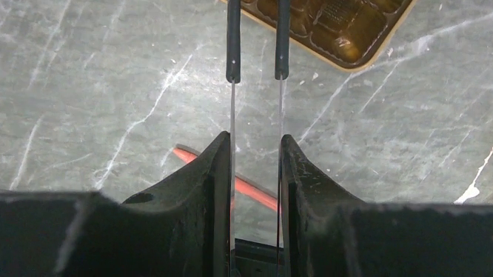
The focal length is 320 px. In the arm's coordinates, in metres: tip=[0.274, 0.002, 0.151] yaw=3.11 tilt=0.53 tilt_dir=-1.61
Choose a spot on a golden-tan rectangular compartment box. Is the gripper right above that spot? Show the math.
Golden-tan rectangular compartment box: pixel (347, 15)
Going straight down, the gripper lands at: (264, 64)
Error right in the image ≈ 0.063 m
Error up in the image ≈ 0.045 m
Image right, in the arm's axes = (cos(yaw), sin(yaw)) = (cos(3.11), sin(3.11)) = (-1.000, 0.032)
Image up, in the arm's axes = (-sin(yaw), cos(yaw)) = (-0.032, -1.000)
Move = error right × image right + error up × image up = 0.063 × (-1.000, 0.032) + 0.045 × (-0.032, -1.000) = (-0.064, -0.043) m
Goal = tip + move = (0.274, 0.002) + (-0.064, -0.043) = (0.210, -0.041) m
Distance to move = √((-0.064)² + (-0.043)²) = 0.077 m
Lined up (within 0.02 m)? 0.077 ≥ 0.02, so no
